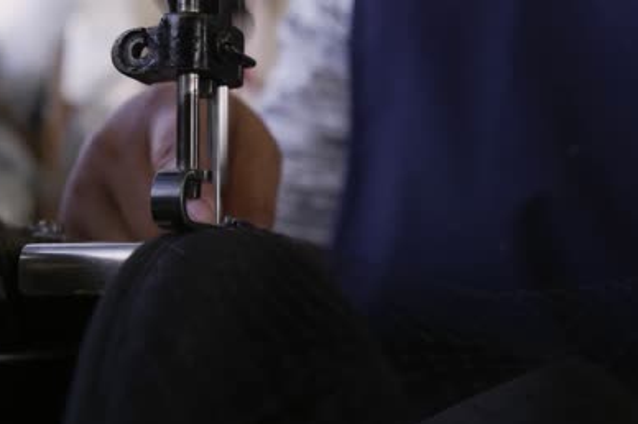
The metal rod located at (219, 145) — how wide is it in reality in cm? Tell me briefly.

The physical width of the metal rod located at (219, 145) comes out to 0.5 cm.

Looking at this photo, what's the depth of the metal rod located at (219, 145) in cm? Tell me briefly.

The camera is separated from the metal rod located at (219, 145) by 36.4 cm.

